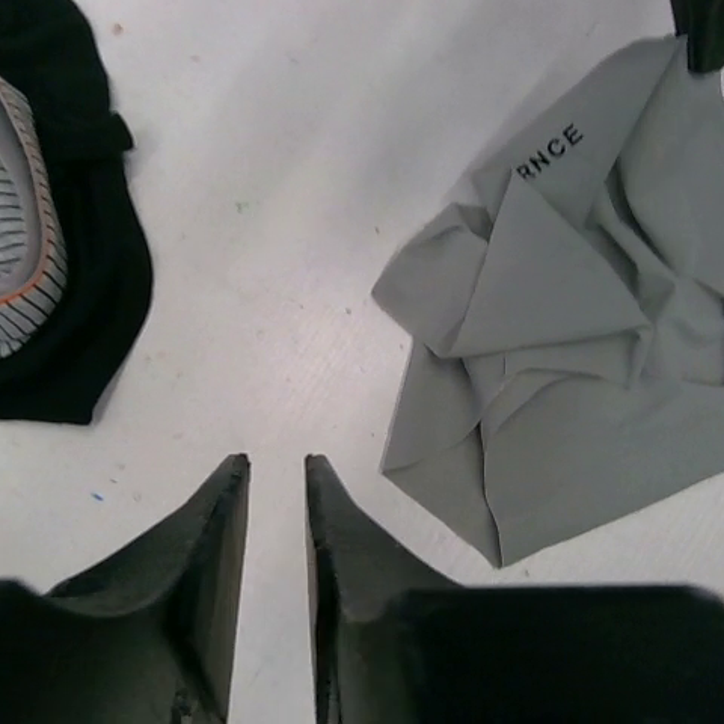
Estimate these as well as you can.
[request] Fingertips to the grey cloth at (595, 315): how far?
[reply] Roughly 19.9 cm
